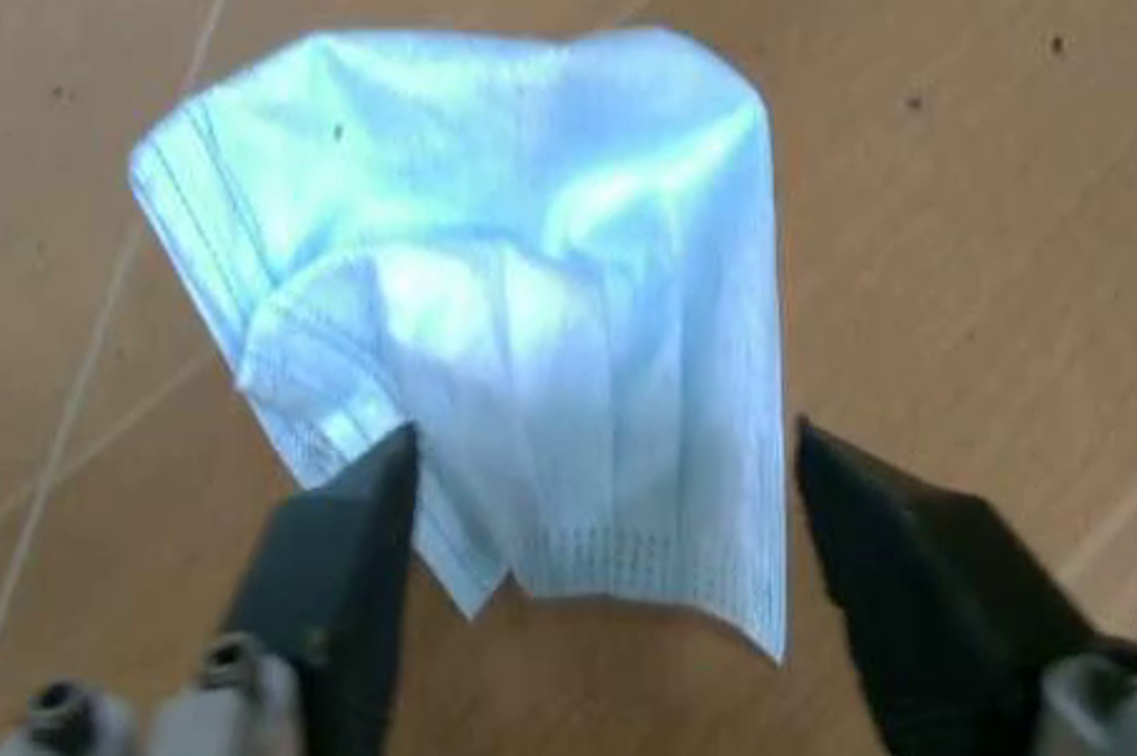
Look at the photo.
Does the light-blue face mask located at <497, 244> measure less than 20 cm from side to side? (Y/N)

Y.

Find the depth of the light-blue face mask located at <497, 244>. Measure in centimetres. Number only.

14.3

